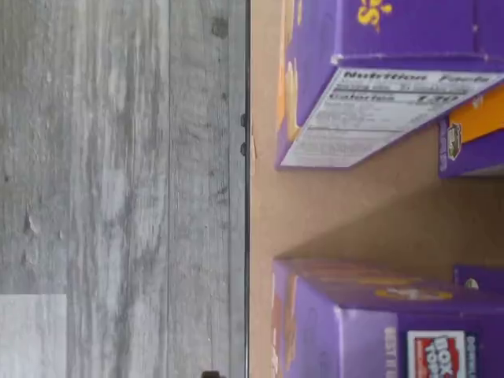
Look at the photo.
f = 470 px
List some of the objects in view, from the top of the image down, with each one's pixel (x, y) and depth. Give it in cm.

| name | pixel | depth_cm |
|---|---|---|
| purple cardboard box | [357, 77] | 11.8 |
| purple cardboard box | [472, 135] | 26.1 |
| purple cardboard box | [482, 278] | 27.1 |
| purple cardboard box | [331, 318] | 11.1 |

